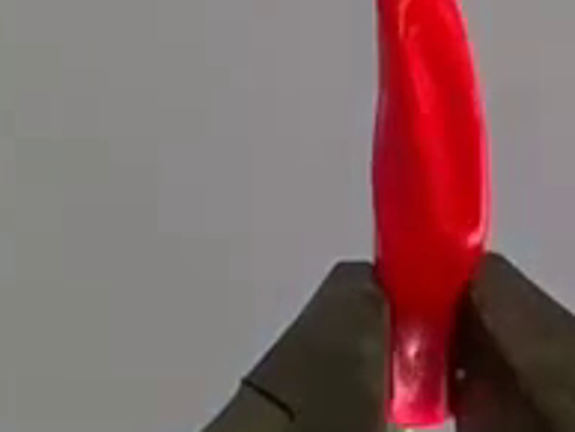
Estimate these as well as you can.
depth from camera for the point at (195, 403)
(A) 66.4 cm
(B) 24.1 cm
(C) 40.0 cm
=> (B)
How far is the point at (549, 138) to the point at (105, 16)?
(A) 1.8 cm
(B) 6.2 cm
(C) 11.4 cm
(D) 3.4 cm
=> (C)
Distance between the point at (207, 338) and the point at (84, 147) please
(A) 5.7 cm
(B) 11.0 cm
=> (A)
